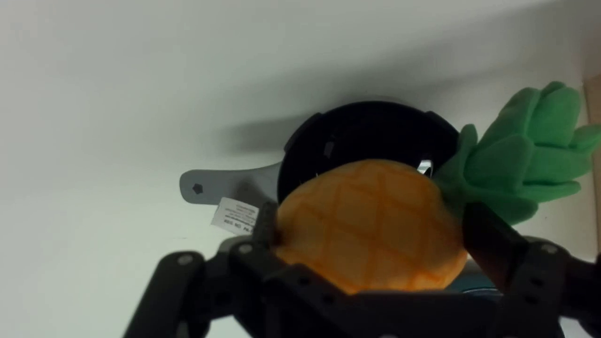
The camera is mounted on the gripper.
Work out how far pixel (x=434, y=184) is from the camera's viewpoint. Approx. 16.2cm
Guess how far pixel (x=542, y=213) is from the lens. Approx. 27.3cm
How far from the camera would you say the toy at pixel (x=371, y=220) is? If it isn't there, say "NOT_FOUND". Approx. 14.3cm
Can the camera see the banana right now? No
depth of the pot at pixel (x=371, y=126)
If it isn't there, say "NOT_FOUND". Approx. 18.8cm
